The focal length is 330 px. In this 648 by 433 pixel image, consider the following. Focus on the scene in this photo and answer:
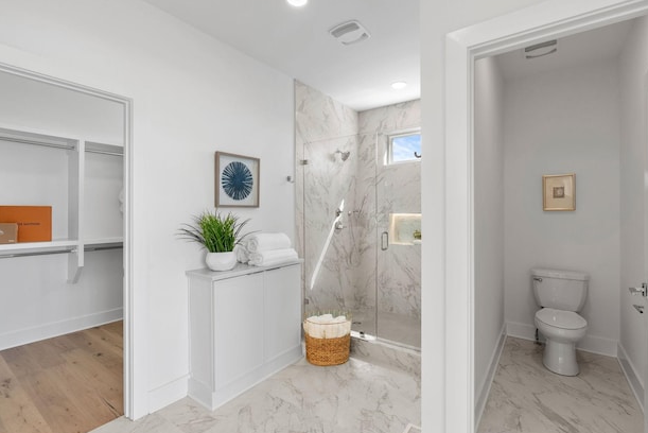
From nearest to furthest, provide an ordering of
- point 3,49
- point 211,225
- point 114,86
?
point 3,49
point 114,86
point 211,225

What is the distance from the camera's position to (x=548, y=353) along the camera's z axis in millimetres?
2750

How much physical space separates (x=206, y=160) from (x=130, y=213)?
691mm

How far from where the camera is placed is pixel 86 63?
1849 millimetres

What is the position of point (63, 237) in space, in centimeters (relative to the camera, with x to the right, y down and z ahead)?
(-263, 21, 331)

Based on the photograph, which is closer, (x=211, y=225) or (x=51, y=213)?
(x=211, y=225)

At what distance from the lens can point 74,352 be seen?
293 centimetres

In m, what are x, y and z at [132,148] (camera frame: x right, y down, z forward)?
(-1.20, -0.43, 2.06)

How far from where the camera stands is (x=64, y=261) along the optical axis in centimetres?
333

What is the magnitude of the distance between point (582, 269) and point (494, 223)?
111cm

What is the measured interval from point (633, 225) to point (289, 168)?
2.83m

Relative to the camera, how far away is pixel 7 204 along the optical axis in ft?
9.71

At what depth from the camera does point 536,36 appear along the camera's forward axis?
1.28m

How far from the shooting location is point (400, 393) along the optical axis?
93.8 inches

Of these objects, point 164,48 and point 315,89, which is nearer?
point 164,48

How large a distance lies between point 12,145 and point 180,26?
2.09m

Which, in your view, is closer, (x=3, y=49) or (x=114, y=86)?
(x=3, y=49)

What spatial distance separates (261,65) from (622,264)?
143 inches

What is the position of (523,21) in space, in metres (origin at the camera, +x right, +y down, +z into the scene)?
(0.76, -0.74, 1.26)

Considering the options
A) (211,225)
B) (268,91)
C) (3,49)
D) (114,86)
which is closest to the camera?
(3,49)

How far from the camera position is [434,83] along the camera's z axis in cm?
147

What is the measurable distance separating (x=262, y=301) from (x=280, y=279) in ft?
0.82

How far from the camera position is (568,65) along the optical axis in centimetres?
315
